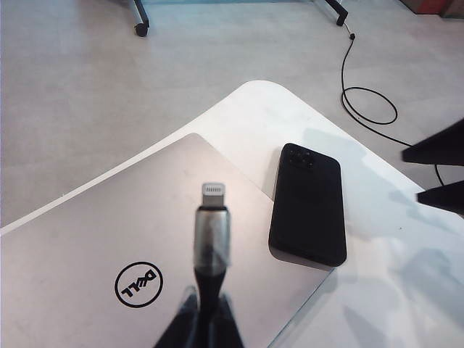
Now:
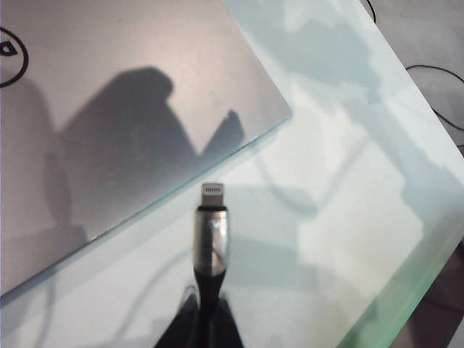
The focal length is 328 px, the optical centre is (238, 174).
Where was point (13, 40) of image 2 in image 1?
[152, 268]
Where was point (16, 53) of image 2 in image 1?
[155, 276]
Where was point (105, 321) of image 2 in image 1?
out of view
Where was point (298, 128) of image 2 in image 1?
[346, 268]
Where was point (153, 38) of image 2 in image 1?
[229, 237]
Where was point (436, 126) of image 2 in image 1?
out of view
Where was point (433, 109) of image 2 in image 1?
out of view
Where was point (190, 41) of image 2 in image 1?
[253, 231]
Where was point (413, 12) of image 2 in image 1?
[430, 92]
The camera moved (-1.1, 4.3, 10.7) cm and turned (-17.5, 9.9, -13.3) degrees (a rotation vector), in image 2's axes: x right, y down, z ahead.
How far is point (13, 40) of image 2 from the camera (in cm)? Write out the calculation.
In image 1: (152, 268)
Lens distortion: small
With the camera's turn undone = (152, 268) rotated by (17.5, -9.9, 13.3) degrees = (83, 139)
Disparity in y = 139 − 40 = 99 px
Pixels from centre = 139 − 174 = -35 px
Depth = (focal length × move down − pixels from centre × move ahead) ÷ disparity = (328 × 4.3 − (-35) × 10.7) ÷ 99 = (1410.4 − (-374.5)) ÷ 99 = 1784.9 ÷ 99 = 18.0 cm
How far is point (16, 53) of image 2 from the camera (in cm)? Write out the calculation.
In image 1: (155, 276)
Lens distortion: small
With the camera's turn undone = (155, 276) rotated by (17.5, -9.9, 13.3) degrees = (85, 148)
Disparity in y = 148 − 53 = 95 px
Pixels from centre = 148 − 174 = -26 px
Depth = (focal length × move down − pixels from centre × move ahead) ÷ disparity = (328 × 4.3 − (-26) × 10.7) ÷ 95 = (1410.4 − (-278.2)) ÷ 95 = 1688.6 ÷ 95 = 17.8 cm
